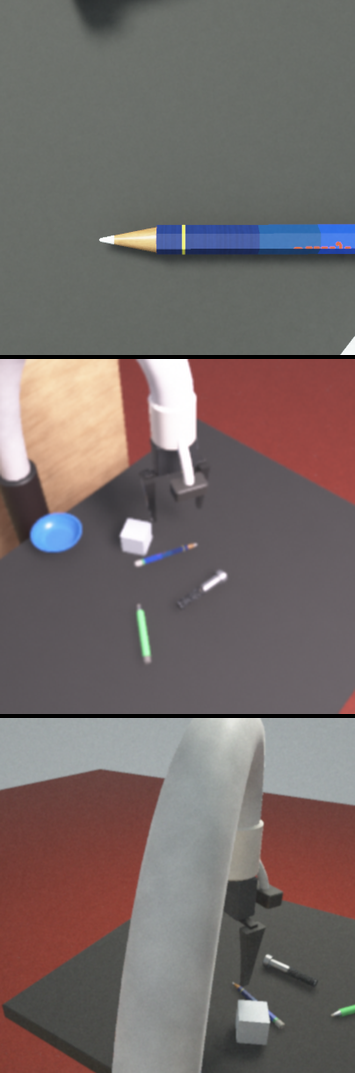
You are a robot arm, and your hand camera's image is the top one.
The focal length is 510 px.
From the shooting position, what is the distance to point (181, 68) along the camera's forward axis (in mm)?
174

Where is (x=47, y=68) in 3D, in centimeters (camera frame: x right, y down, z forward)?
(-4.4, -3.7, 17.4)

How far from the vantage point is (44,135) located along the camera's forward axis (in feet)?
0.57

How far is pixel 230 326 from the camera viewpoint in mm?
173

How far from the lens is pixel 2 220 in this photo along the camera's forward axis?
17.5cm

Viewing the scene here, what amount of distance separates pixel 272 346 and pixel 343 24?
0.11m

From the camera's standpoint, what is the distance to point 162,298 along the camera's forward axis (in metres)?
0.17

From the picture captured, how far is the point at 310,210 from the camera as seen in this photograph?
173mm

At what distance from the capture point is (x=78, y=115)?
174mm

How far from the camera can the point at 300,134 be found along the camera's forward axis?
0.17 metres

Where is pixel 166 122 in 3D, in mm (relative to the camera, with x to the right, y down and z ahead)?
(-4, -18, 174)

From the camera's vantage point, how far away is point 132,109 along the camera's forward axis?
0.17 m

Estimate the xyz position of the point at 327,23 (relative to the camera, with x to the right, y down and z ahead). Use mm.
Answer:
(50, -52, 173)
